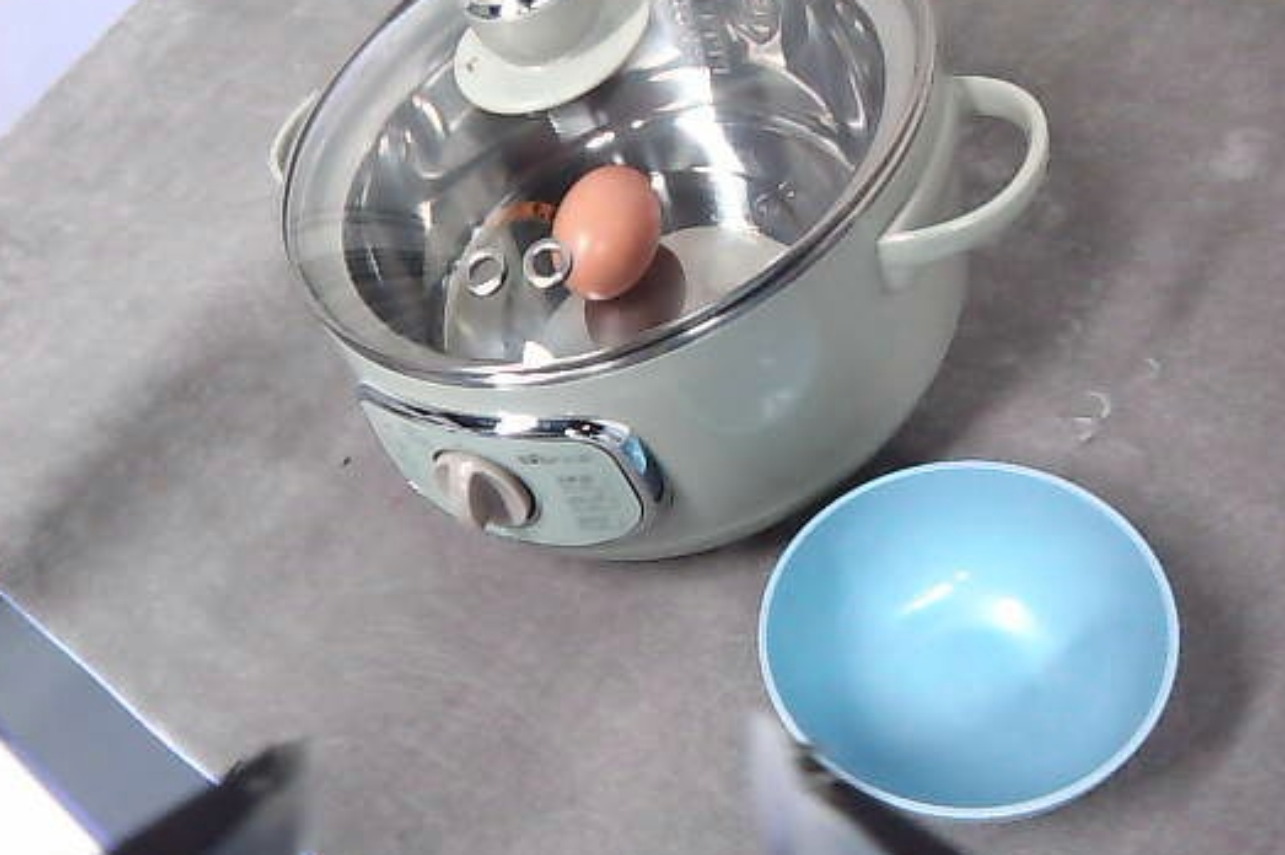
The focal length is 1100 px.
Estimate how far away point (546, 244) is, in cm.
45.1
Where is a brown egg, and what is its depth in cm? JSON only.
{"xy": [610, 217], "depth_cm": 43.4}
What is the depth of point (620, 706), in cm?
42.8
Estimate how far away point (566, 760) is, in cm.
42.5
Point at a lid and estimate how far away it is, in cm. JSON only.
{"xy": [748, 99], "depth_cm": 45.3}
